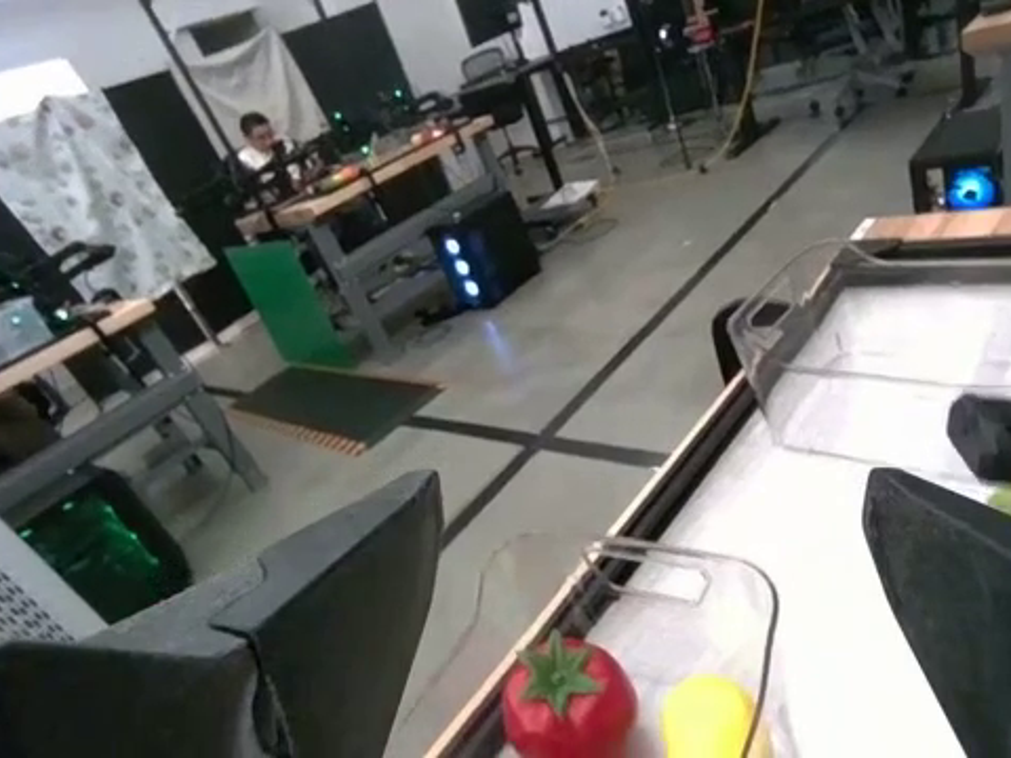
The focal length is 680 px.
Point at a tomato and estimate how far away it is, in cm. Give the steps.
Pixel: (571, 704)
Opposite edges: (502, 694), (635, 694)
Size in pixels = 635 - 502 = 133 px
Actual size: about 7.0 cm
Depth = focal length * actual size / size in pixels = 680 * 7.0 / 133 = 35.8 cm
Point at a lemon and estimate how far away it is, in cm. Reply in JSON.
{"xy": [706, 704], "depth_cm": 32.7}
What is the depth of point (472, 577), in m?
1.825
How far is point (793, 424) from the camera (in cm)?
56.9
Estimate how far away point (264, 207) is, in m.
3.280
